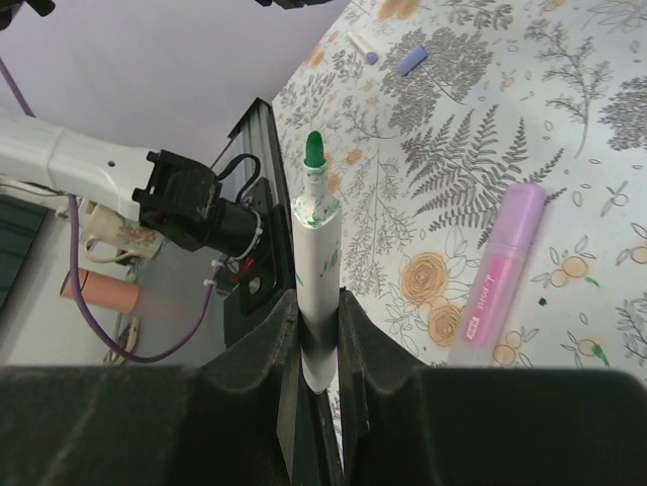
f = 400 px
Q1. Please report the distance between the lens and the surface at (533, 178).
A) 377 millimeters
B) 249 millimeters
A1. B) 249 millimeters

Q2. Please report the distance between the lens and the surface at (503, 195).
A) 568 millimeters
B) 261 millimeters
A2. B) 261 millimeters

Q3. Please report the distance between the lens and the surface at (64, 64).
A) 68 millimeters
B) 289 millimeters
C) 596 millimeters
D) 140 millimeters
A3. C) 596 millimeters

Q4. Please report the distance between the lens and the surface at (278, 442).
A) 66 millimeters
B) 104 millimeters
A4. A) 66 millimeters

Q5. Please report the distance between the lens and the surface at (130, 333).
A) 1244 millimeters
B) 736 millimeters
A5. B) 736 millimeters

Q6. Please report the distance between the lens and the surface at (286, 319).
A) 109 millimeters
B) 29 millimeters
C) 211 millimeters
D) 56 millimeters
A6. A) 109 millimeters

